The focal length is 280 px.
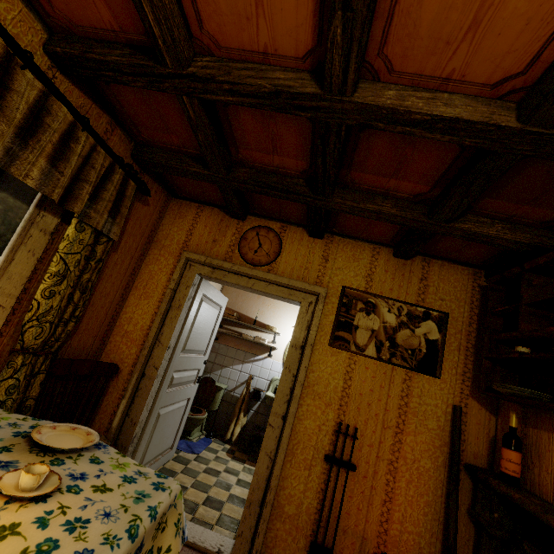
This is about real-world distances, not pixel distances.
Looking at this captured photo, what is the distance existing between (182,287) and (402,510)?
2659mm

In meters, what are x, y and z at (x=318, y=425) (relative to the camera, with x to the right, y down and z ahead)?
(0.36, 1.27, 2.37)

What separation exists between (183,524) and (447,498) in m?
2.03

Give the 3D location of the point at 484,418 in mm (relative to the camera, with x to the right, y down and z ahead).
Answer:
(1718, 1173, 2295)

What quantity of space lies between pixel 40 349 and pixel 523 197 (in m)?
3.30

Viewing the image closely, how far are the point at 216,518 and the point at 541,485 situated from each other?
2.59 meters

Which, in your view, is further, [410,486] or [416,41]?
[410,486]

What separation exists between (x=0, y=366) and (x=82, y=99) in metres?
1.82

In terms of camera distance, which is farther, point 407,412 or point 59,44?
point 407,412

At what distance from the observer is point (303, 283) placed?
2676 mm

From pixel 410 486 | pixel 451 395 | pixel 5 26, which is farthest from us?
pixel 451 395

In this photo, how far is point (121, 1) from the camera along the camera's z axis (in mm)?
1304

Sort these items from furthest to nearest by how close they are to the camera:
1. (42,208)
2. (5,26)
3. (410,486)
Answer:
(410,486)
(42,208)
(5,26)

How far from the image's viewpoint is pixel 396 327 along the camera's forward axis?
254cm

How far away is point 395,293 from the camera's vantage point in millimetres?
2639

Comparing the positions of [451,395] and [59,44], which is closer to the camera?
[59,44]

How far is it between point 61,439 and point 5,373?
2.17 ft

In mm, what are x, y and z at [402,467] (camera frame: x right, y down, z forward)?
(1018, 1535, 2238)

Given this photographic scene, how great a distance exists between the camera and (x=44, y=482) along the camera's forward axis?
1.07 metres

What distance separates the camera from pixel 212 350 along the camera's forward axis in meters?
5.23

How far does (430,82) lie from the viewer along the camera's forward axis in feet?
4.09

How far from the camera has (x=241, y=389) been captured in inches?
197

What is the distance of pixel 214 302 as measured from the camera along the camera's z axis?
3512 mm
